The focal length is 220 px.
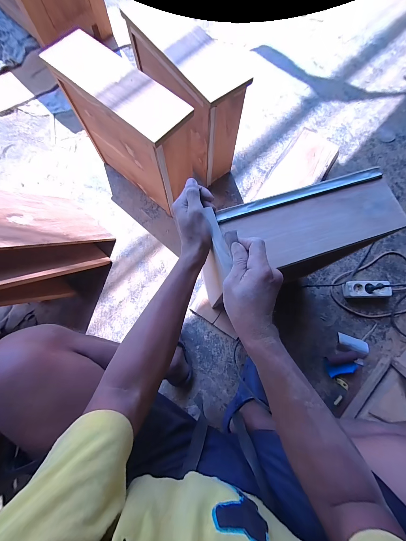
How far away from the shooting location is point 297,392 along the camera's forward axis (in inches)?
10.94

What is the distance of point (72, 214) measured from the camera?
2.492ft

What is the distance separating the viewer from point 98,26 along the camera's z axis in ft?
3.706

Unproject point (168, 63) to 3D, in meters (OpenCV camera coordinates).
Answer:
(-0.091, -0.551, 0.582)

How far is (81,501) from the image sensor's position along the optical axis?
0.187 meters

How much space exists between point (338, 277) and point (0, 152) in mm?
1550

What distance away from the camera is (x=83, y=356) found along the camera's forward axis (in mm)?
363

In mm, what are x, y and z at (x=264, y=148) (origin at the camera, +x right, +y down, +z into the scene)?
(262, -524, 935)

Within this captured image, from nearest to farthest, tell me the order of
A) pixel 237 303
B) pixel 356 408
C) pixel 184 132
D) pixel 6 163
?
pixel 237 303, pixel 184 132, pixel 356 408, pixel 6 163

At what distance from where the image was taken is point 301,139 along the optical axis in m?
0.930

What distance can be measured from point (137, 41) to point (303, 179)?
28.14 inches

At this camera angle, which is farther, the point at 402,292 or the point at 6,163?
the point at 6,163

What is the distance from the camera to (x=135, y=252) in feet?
2.651

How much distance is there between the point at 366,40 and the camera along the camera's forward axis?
3.578 feet

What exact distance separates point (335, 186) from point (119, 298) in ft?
2.288

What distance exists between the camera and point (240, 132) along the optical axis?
37.24 inches

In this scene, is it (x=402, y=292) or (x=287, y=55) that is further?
(x=287, y=55)

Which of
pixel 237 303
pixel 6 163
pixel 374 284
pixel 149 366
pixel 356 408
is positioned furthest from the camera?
pixel 6 163

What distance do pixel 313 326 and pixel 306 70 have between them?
1202 mm

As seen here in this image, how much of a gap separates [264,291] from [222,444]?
34.8 centimetres

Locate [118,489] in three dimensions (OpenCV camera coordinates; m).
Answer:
(-0.088, 0.228, 0.227)

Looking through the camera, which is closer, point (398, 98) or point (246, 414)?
point (246, 414)

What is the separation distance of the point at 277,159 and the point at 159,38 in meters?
0.966
